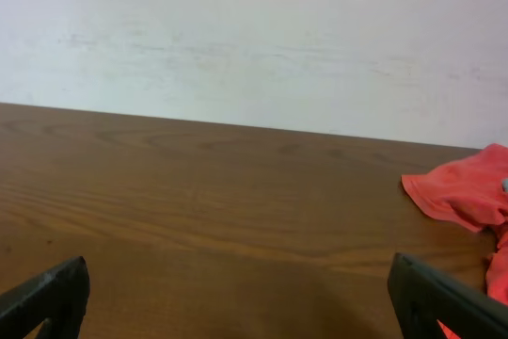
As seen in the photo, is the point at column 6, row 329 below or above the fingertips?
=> below
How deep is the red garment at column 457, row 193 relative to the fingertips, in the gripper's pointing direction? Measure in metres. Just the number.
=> 0.271
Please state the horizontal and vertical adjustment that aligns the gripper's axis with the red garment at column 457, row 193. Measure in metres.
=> right 0.283, down 0.120
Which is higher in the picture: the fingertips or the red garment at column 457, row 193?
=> the red garment at column 457, row 193
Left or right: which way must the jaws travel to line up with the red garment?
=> right
